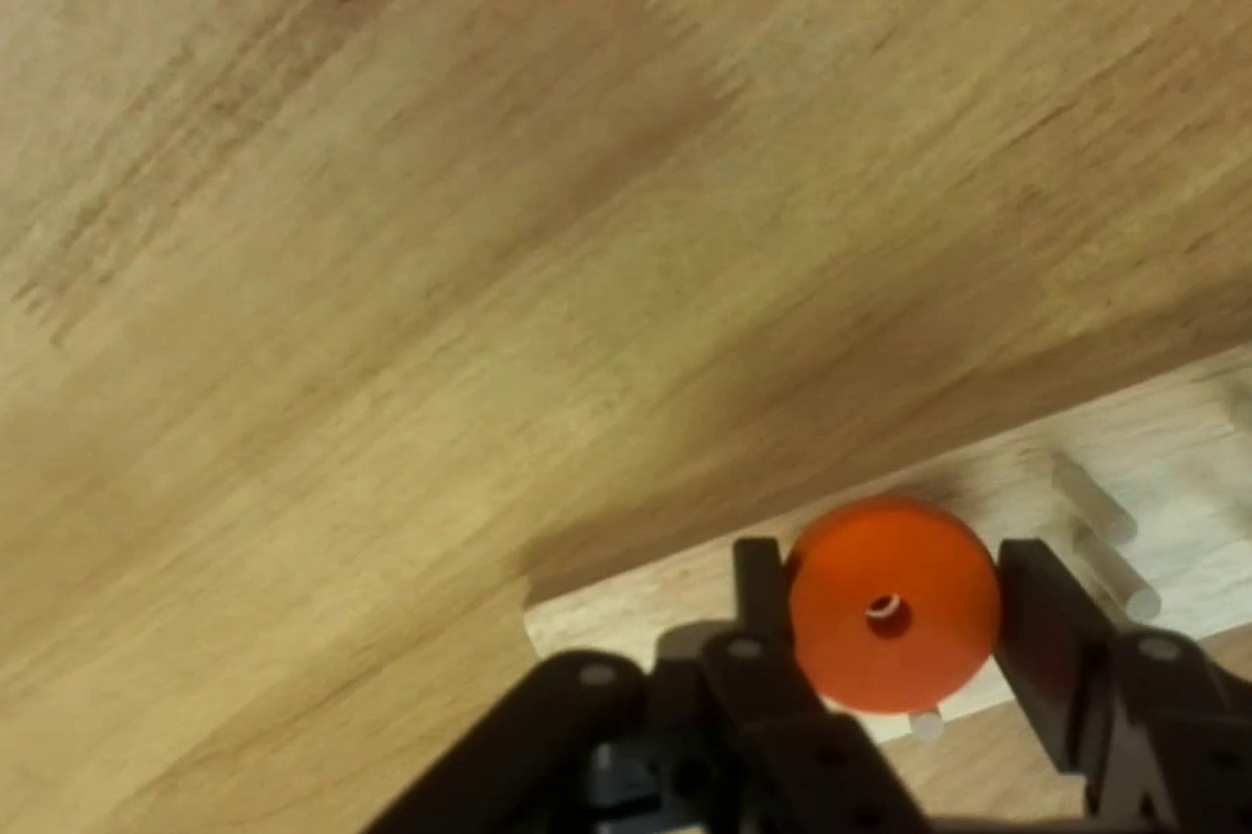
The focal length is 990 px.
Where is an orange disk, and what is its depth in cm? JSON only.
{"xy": [916, 574], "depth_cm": 16.2}
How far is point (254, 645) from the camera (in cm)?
21.4
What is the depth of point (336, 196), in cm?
18.4
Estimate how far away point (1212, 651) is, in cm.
21.0
